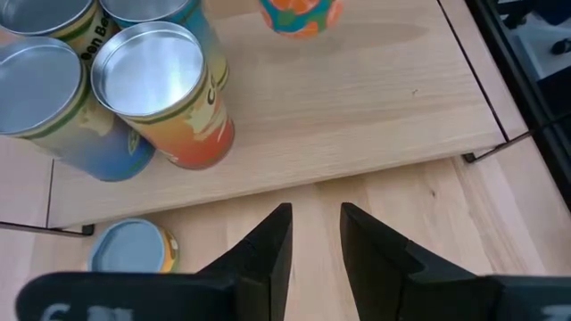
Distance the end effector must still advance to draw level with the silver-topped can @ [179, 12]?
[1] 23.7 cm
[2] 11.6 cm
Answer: [2] 11.6 cm
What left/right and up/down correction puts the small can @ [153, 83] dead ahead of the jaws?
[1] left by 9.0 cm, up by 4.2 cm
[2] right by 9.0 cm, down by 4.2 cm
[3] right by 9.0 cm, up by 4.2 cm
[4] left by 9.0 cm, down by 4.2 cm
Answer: [1] left by 9.0 cm, up by 4.2 cm
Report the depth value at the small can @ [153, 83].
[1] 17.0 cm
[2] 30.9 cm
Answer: [1] 17.0 cm
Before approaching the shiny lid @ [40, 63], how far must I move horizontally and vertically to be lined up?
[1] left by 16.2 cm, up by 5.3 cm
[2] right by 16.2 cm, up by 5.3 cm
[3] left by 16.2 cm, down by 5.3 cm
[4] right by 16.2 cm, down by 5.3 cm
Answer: [1] left by 16.2 cm, up by 5.3 cm
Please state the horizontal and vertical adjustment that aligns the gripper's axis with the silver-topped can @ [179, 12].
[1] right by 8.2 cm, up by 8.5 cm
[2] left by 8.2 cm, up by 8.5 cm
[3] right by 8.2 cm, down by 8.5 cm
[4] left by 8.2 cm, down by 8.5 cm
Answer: [2] left by 8.2 cm, up by 8.5 cm
